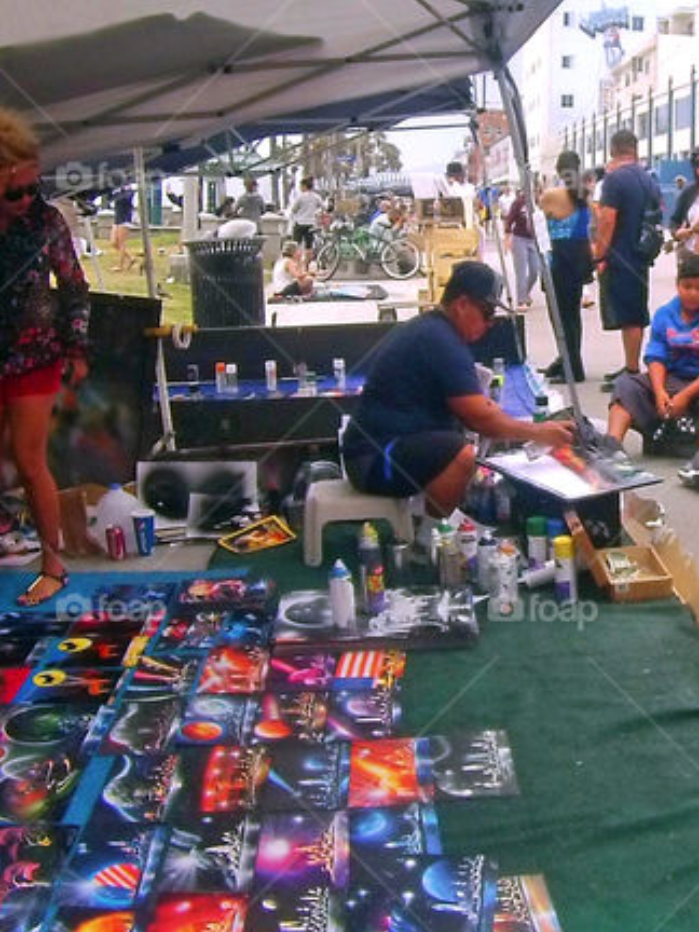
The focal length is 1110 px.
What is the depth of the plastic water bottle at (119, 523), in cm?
496.5
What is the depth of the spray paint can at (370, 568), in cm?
425.4
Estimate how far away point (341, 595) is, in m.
4.04
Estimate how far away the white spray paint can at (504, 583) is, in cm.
420.3
